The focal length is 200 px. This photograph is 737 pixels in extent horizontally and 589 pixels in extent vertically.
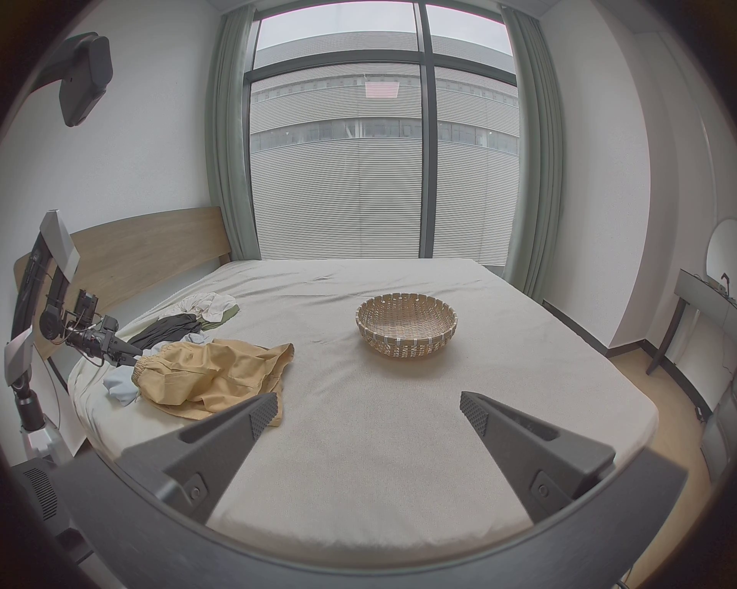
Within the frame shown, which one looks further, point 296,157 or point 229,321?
point 296,157

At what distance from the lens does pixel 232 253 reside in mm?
1459

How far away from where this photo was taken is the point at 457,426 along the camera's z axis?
0.982ft

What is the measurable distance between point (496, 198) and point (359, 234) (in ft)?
3.654

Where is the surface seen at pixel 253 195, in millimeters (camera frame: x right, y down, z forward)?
(-946, -823, 1399)

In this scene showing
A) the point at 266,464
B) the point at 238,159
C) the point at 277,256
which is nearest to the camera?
the point at 266,464

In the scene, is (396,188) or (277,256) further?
(277,256)

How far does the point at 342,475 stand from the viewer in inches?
9.31

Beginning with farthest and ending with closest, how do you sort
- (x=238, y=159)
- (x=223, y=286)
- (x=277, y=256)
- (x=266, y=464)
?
(x=277, y=256) → (x=238, y=159) → (x=223, y=286) → (x=266, y=464)

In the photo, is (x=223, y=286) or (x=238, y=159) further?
(x=238, y=159)

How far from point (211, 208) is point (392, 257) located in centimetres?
149.9

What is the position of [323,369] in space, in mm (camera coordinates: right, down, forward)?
(-106, 176, 453)

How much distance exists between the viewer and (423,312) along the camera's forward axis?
0.636 metres

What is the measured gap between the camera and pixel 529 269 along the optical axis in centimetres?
134.0

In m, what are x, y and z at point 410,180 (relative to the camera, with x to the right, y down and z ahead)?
(0.321, -0.869, 1.366)

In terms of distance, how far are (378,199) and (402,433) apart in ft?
4.883

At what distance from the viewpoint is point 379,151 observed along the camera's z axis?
1.281 meters

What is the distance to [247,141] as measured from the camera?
3.950 ft

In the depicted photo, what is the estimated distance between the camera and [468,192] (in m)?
1.281

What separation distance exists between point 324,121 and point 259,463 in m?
1.853

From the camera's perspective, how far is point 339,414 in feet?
1.122

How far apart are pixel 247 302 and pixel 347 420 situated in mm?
702

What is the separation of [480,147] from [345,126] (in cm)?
101.2
